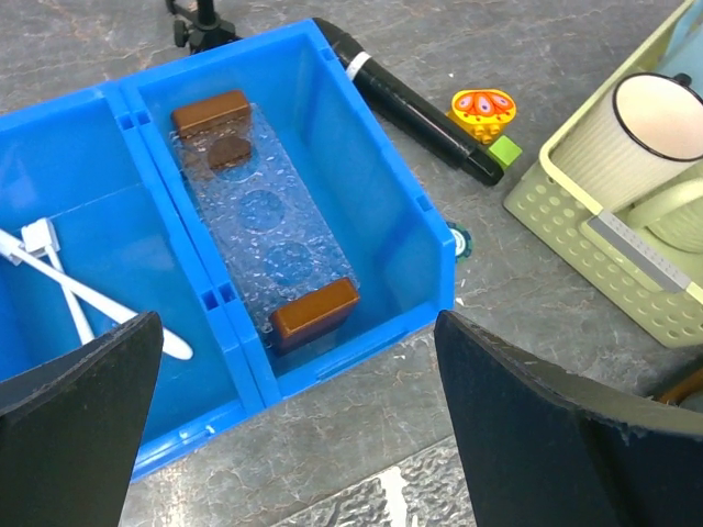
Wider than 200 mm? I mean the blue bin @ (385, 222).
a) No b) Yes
a
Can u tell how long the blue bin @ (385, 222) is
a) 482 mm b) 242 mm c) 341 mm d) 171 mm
b
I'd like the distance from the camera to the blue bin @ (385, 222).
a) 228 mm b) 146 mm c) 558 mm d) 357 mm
d
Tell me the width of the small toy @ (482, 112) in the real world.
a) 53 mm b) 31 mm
a
